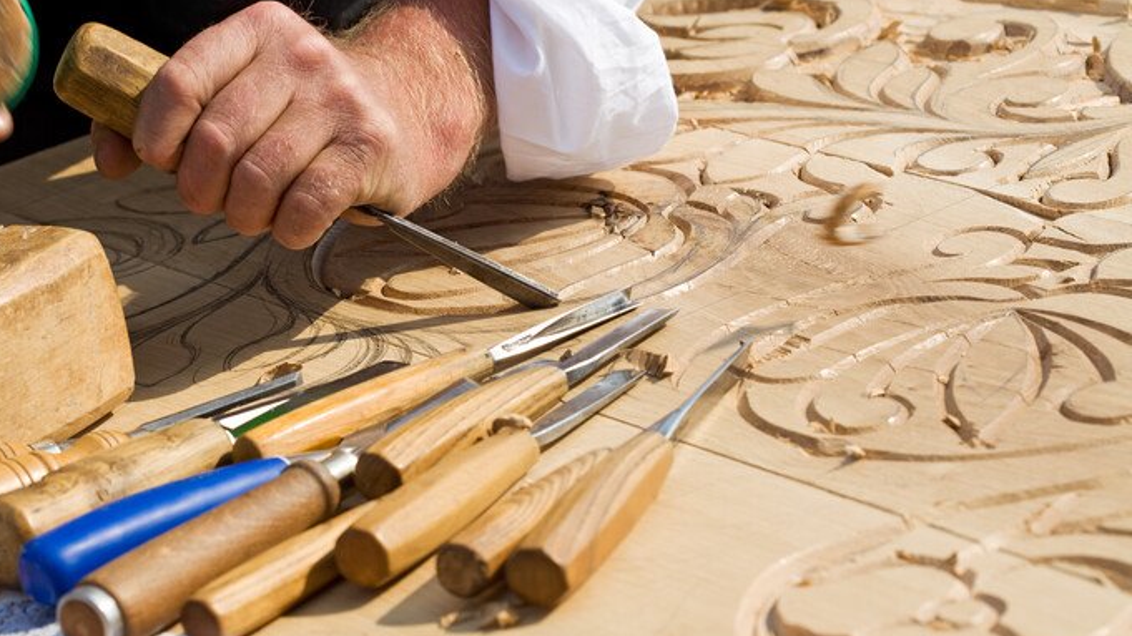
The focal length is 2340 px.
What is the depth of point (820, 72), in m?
1.440
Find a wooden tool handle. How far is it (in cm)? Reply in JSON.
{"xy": [201, 555], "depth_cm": 89.5}
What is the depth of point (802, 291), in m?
1.139
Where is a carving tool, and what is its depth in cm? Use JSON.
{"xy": [113, 103], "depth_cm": 112.6}
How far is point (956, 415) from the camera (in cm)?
100.4
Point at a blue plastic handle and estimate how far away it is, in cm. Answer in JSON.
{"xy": [130, 525], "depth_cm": 91.2}
